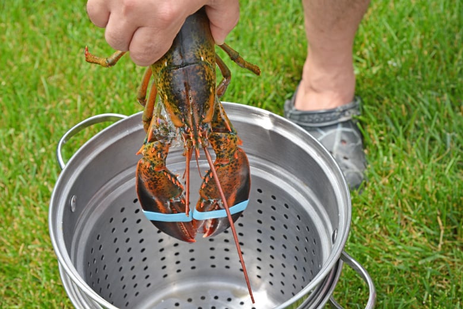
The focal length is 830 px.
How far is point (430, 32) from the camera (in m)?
1.202
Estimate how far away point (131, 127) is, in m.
0.831
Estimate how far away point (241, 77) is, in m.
1.152
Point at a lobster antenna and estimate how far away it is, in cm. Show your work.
Pixel: (230, 221)
Opposite edges: (204, 146), (254, 302)
Apparent size = √((254 − 204)² + (302 − 146)²) = 164 px
True size ≈ 14.3 cm
Depth = focal length × true size ÷ apparent size = 830 × 14.3 ÷ 164 = 72.4 cm
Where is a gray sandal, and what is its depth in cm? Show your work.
Pixel: (335, 136)
Opposite edges: (296, 89), (364, 177)
Apparent size = √((364 − 296)² + (177 − 89)²) = 111 px
True size ≈ 14.4 cm
Depth = focal length × true size ÷ apparent size = 830 × 14.4 ÷ 111 = 107.7 cm
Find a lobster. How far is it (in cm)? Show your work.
Pixel: (194, 131)
Opposite edges: (187, 17), (251, 299)
Apparent size = √((251 − 187)² + (299 − 17)²) = 289 px
True size ≈ 26.9 cm
Depth = focal length × true size ÷ apparent size = 830 × 26.9 ÷ 289 = 77.3 cm
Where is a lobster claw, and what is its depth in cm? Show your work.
Pixel: (227, 180)
Opposite edges: (212, 235), (234, 135)
Apparent size = √((234 − 212)² + (235 − 135)²) = 102 px
True size ≈ 9.7 cm
Depth = focal length × true size ÷ apparent size = 830 × 9.7 ÷ 102 = 78.9 cm
